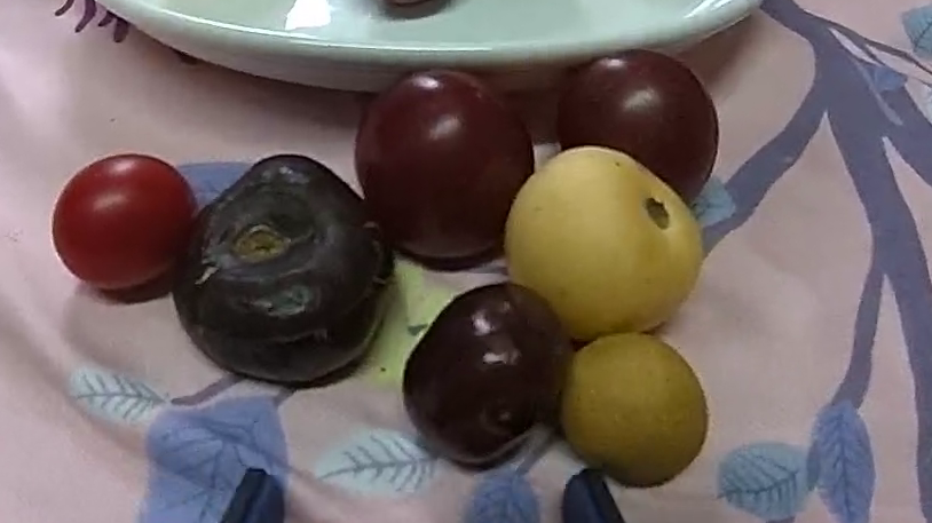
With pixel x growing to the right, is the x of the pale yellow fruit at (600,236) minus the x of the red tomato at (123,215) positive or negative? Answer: Positive
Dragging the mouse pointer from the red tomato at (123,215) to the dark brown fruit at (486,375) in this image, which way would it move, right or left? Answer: Right
